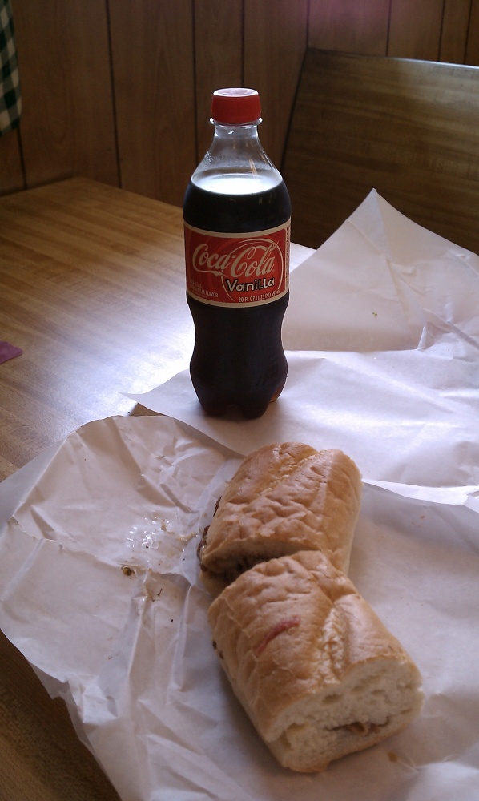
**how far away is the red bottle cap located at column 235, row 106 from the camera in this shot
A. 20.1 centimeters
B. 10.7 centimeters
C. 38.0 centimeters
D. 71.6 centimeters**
D.

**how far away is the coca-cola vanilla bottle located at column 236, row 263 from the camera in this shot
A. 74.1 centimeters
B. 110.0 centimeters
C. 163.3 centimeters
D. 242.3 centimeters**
A.

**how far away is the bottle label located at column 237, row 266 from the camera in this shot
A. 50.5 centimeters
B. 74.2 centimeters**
B.

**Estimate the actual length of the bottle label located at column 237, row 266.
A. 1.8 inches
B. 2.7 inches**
B.

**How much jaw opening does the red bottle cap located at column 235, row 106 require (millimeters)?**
32 millimeters

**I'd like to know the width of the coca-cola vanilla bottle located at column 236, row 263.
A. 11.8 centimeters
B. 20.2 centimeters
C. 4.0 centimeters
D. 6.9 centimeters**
D.

